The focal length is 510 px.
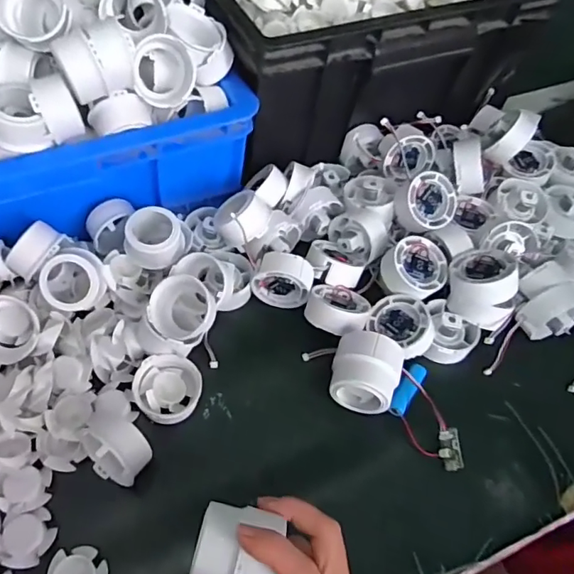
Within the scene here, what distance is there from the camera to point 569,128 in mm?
758

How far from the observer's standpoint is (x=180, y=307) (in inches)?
17.57

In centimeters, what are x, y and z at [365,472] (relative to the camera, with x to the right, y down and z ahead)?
(6.2, 15.0, 41.4)

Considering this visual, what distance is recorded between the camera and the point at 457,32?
517 mm

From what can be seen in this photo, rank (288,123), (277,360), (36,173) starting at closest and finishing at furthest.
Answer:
(36,173) → (277,360) → (288,123)

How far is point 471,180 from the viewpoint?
1.747ft

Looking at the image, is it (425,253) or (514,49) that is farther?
(514,49)

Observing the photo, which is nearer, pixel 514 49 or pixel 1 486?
pixel 1 486

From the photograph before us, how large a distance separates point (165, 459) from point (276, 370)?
0.121 metres

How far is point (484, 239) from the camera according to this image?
19.24 inches

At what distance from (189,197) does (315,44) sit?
0.589 feet

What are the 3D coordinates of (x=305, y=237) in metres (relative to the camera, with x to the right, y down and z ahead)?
(0.017, -0.049, 0.533)

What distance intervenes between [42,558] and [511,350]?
16.40 inches

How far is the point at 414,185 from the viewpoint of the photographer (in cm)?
49.6

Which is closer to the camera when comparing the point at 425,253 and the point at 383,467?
the point at 383,467

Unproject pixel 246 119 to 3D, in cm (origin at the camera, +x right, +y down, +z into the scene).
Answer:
(-3.7, -14.7, 46.0)

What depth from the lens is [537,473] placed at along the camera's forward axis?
0.420 meters

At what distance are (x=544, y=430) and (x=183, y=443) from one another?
304 millimetres

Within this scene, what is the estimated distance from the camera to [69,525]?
1.153 ft

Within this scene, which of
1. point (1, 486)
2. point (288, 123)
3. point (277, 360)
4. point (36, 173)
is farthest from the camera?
point (288, 123)

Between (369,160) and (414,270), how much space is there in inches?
6.45

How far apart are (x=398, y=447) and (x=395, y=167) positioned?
0.933 ft

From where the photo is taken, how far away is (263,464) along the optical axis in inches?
15.78
